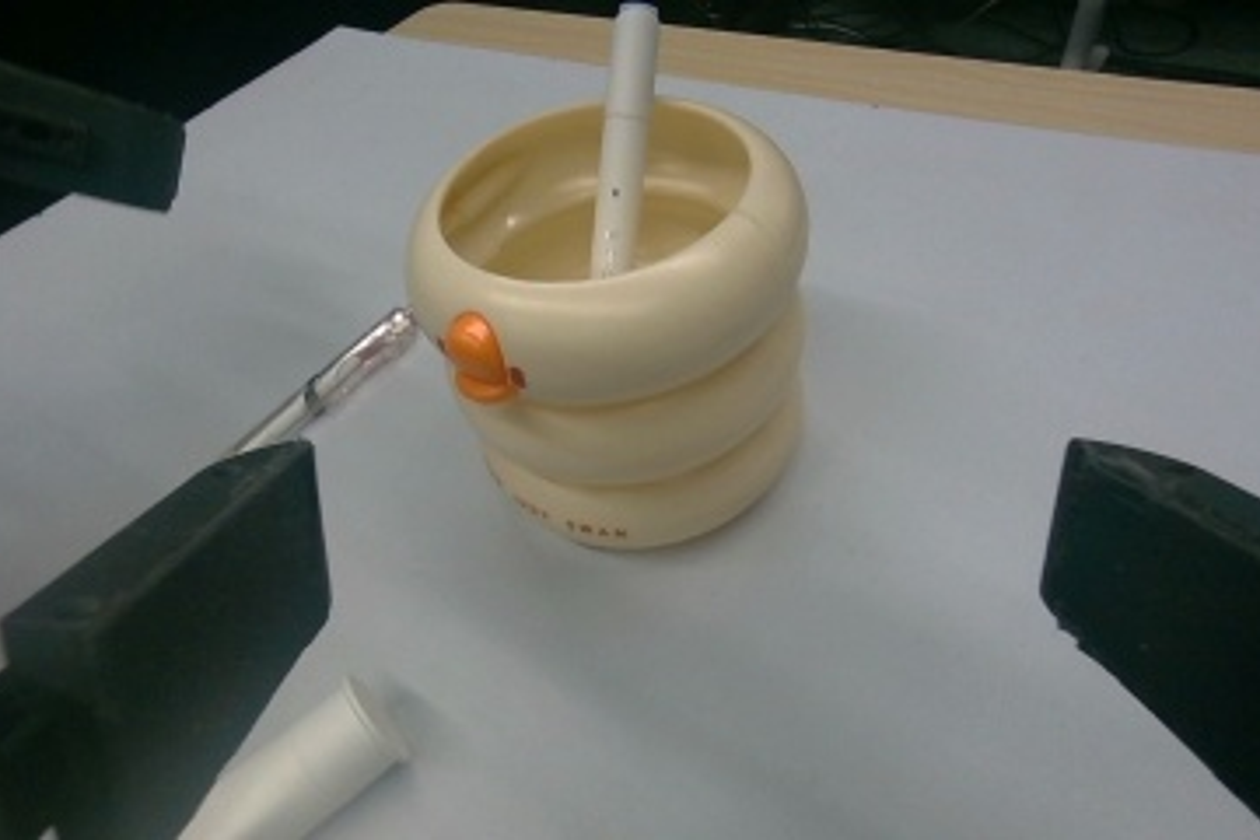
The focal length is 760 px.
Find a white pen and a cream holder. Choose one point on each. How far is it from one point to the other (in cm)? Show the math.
White pen: pixel (635, 57), depth ≈ 19.4 cm
Cream holder: pixel (624, 376), depth ≈ 16.6 cm
Difference across the image ≈ 8.3 cm
Depth difference = 19.4 - 16.6 = 2.8 cm
Total distance = √(difference across the image² + depth difference²) = √(8.3² + 2.8²) = 8.8 cm
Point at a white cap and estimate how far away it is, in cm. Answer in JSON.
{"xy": [285, 789], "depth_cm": 17.9}
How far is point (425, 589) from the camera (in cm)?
23.3
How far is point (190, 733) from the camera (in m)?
0.066
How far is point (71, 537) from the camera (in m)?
0.271
